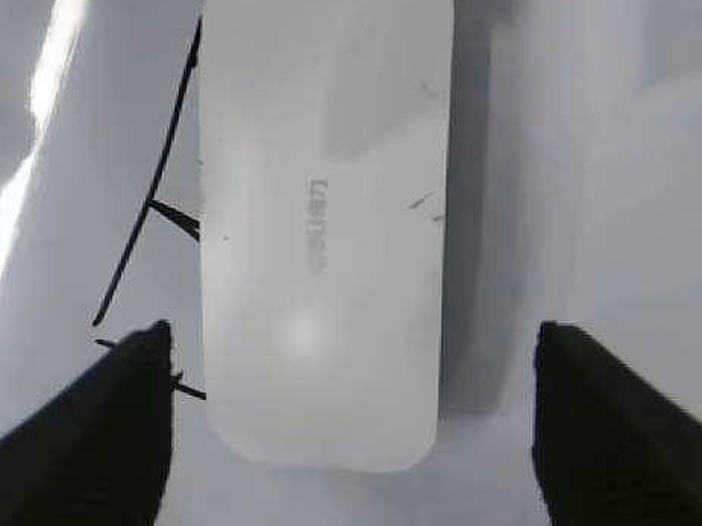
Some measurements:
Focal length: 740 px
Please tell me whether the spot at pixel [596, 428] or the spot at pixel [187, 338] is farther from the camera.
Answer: spot at pixel [187, 338]
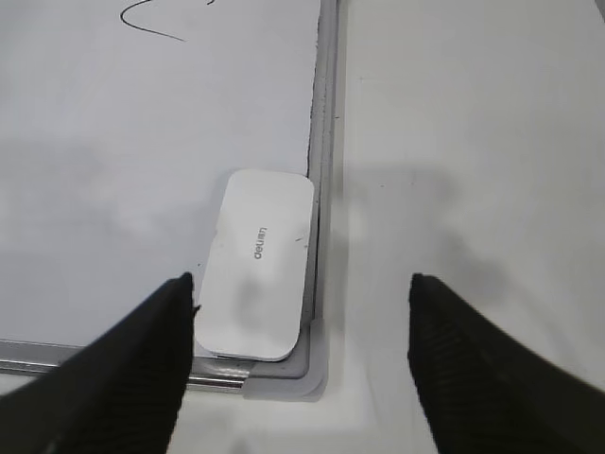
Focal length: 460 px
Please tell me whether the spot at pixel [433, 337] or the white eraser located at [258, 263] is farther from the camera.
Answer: white eraser located at [258, 263]
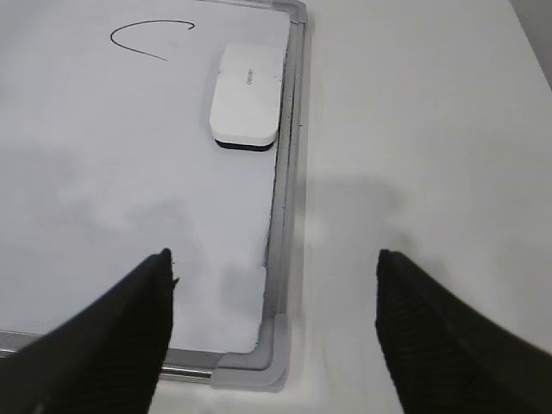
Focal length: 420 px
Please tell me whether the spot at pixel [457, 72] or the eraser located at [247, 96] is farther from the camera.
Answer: spot at pixel [457, 72]
